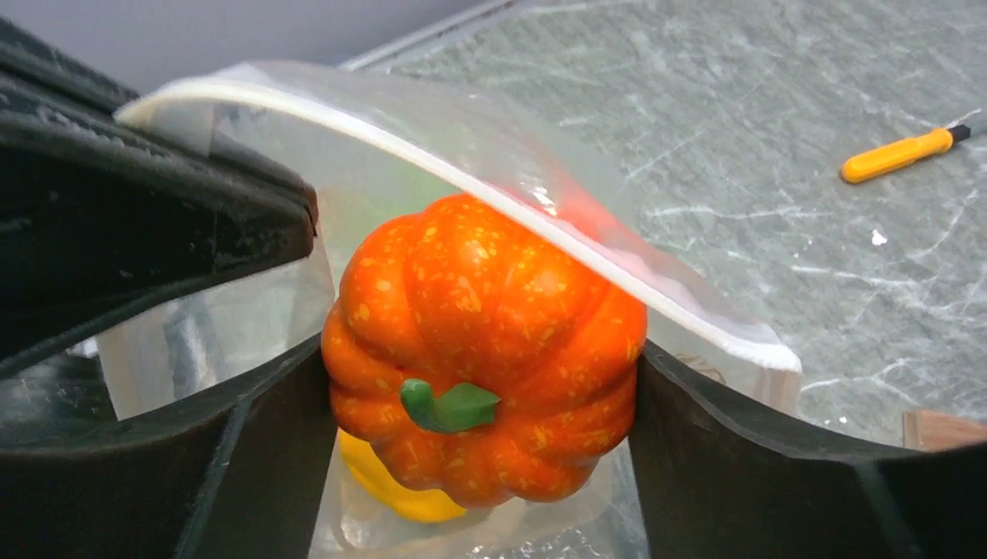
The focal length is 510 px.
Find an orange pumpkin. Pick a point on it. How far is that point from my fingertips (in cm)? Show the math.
Where the fingertips would meet: at (483, 341), depth ≈ 14.9 cm
Orange pumpkin: at (484, 338), depth ≈ 10.0 cm
Forward = object depth − fingertip depth = 10.0 − 14.9 = -4.9 cm
Right of the fingertips ≈ 0.2 cm
Down from the fingertips ≈ -0.7 cm
Distance = √(forward² + right² + down²) = √((-4.9)² + 0.2² + (-0.7)²) = 5.0 cm
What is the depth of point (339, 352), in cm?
11.2
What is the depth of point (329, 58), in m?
0.457
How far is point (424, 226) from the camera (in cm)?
10.6
